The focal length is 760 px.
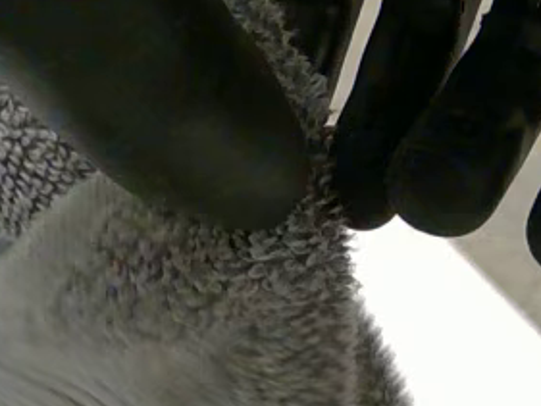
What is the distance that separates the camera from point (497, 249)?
2.406ft

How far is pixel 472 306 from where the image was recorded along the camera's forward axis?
664mm

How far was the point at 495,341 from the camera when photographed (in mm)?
630

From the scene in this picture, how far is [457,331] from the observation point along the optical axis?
610mm

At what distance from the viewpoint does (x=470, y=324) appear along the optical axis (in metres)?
0.635

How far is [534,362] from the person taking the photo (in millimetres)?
629

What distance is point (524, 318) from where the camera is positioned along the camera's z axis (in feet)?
2.282

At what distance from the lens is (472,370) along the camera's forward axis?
57.0cm
